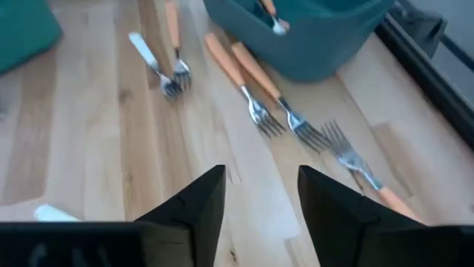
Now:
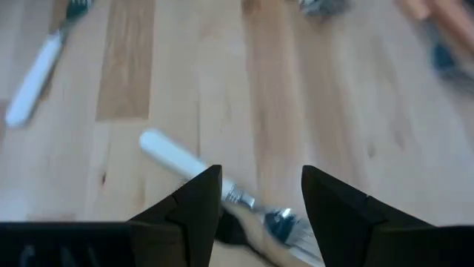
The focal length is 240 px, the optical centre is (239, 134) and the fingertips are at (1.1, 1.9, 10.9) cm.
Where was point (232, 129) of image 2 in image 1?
[108, 194]
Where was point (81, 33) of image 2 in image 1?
out of view
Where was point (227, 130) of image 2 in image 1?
[104, 195]
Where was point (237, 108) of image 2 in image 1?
[112, 177]
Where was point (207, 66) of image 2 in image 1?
[91, 148]
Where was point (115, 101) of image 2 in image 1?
[17, 189]
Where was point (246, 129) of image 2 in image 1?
[118, 192]
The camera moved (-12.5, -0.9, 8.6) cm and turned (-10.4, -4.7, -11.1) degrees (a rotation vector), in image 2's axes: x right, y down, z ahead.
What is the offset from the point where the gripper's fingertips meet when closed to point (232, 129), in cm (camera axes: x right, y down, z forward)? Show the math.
In image 1: (108, 194)
Lens distortion: small
Without the rotation = (108, 194) rotated by (10.4, 4.7, 11.1) degrees = (130, 125)
Disparity in x = 130 - 232 = -102 px
Pixels from centre = 130 - 239 = -109 px
Depth = (focal length * move right - pixels from centre * move ahead) / disparity = (240 * (-12.5) - (-109) * 8.6) / (-102) = (-3000 - (-937.4)) / (-102) = -2062.6 / (-102) = 20.2 cm
Right of the camera = (x - centre x) * depth / focal length = (232 - 239) * 20.2 / 240 = -0.6 cm
Down from the camera = (y - centre y) * depth / focal length = (129 - 134) * 20.2 / 240 = -0.4 cm
Offset = (right, down, depth) - fingertips = (-0.6, -0.4, 20.2) - (1.1, 1.9, 10.9) = (-1.7, -2.3, 9.3) cm
Between the fingers? no
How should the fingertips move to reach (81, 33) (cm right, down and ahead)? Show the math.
In image 1: out of view, so can't triangulate
Estimated depth ≈ 22.8 cm
Right of the camera ≈ -15.3 cm
Down from the camera ≈ -9.7 cm
Offset = (right, down, depth) - fingertips = (-15.3, -9.7, 22.8) - (1.1, 1.9, 10.9) = (-16.4, -11.6, 11.9) cm
Between the fingers? no
